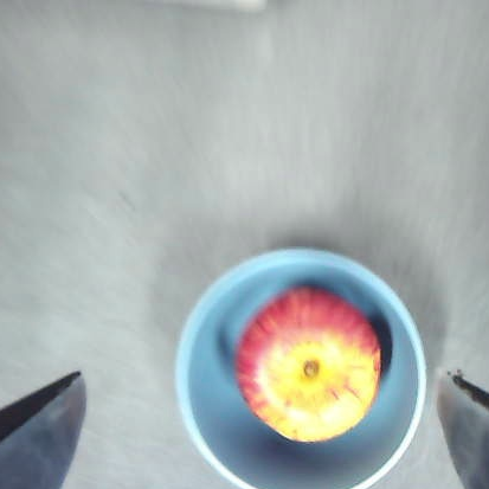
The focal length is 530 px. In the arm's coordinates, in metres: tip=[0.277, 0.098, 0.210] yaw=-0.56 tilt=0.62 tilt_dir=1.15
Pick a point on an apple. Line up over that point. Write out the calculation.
Apple: pixel (309, 354)
Spot straight below the gripper: (291, 400)
Offset right in the picture ≈ 0.010 m
Offset up in the picture ≈ 0.022 m
Picture right, in the arm's axes = (cos(yaw), sin(yaw)) = (cos(-0.56), sin(-0.56)) = (0.847, -0.531)
Picture up, in the arm's axes = (-sin(yaw), cos(yaw)) = (0.531, 0.847)
Move = offset right × picture right + offset up × picture up = 0.010 × (0.847, -0.531) + 0.022 × (0.531, 0.847) = (0.020, 0.013) m
Target = tip + move = (0.277, 0.098) + (0.020, 0.013) = (0.297, 0.111) m
Length of the move = √(0.020² + 0.013²) = 0.024 m
Lined up to begin with (within 0.02 m)? 0.024 ≥ 0.02, so no
